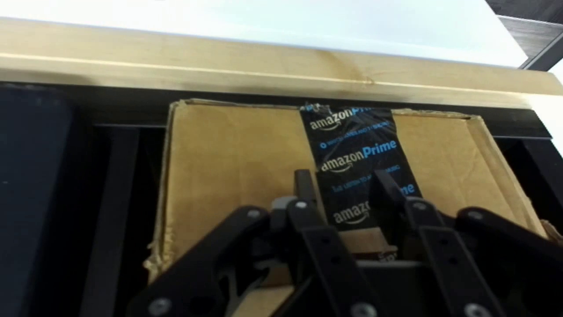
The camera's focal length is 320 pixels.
Input: Point to the cardboard box, then give the depth in millimetres.
Output: column 238, row 149, 193 millimetres
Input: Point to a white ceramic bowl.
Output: Not in the image
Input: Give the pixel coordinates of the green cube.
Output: No green cube visible
Input: Based on this photo, what's the distance between the point at column 445, row 164 and the point at column 57, row 123, in millimetres? Leave out the unit.
Output: 244
Input: Which is nearest the camera out of the point at column 429, row 108 and the point at column 113, row 161?
Output: point at column 113, row 161
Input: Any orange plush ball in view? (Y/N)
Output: N
